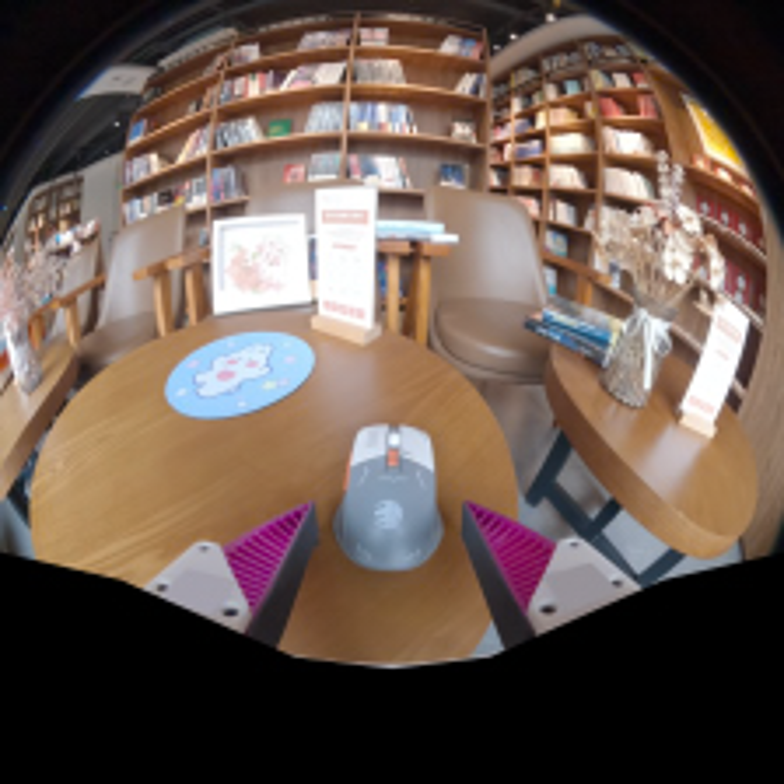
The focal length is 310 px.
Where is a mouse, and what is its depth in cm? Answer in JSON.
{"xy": [386, 519], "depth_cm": 16.6}
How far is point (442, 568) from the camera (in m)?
0.17
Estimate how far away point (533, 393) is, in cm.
143.3
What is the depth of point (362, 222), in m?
0.34
